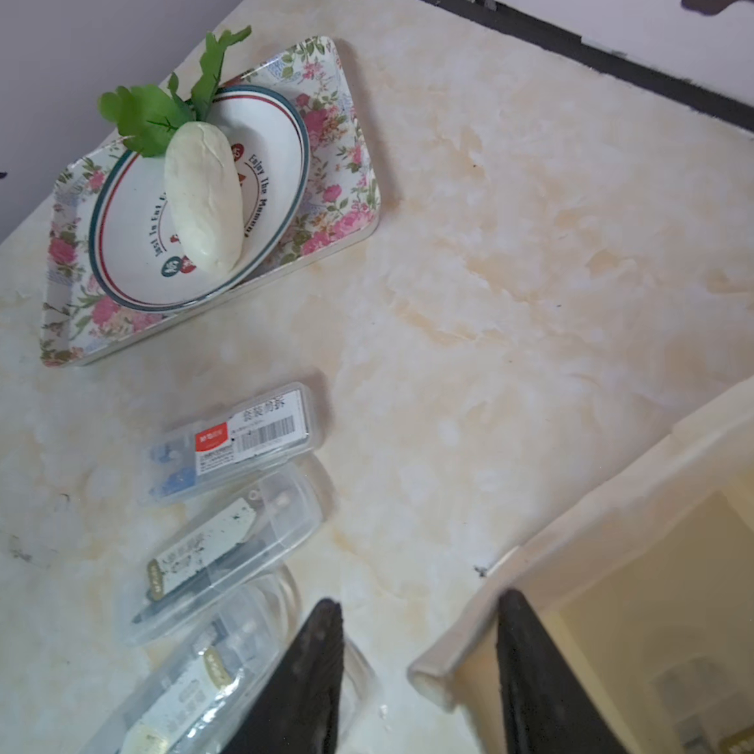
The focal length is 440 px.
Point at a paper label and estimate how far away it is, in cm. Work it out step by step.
Pixel: (177, 564)
Edges: (149, 584), (254, 509)
Span in pixels = sqrt((254 - 149)^2 + (584 - 509)^2) = 129 px
Real span: about 7.3 cm
Depth = focal length * real span / span in pixels = 440 * 7.3 / 129 = 24.9 cm
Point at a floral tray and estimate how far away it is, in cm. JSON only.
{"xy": [90, 326], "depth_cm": 36.1}
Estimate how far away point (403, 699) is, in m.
0.219
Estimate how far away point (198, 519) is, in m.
0.282
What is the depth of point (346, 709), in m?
0.219
